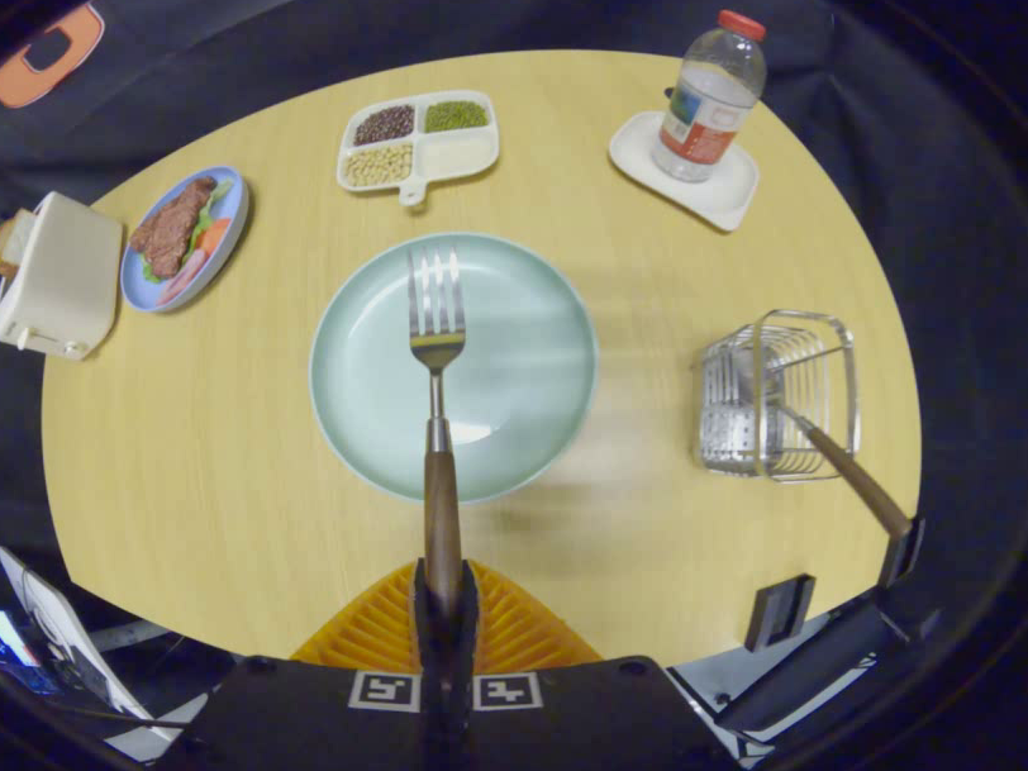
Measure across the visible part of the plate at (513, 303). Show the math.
Real span ≈ 20.4 cm
Edge pixels: (311, 356), (595, 377)
Span in the image = √((595 − 311)² + (377 − 356)²) = 285 px
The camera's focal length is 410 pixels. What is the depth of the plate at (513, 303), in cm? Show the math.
Depth = focal length × real span / span in the image = 410 × 20.4 / 285 = 29.3 cm
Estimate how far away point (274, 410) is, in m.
0.309
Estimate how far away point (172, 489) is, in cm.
31.3
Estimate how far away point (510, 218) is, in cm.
31.4
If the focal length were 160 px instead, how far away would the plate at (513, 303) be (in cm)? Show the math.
Depth = focal length × real span / span in the image = 160 × 20.4 / 285 = 11.5 cm
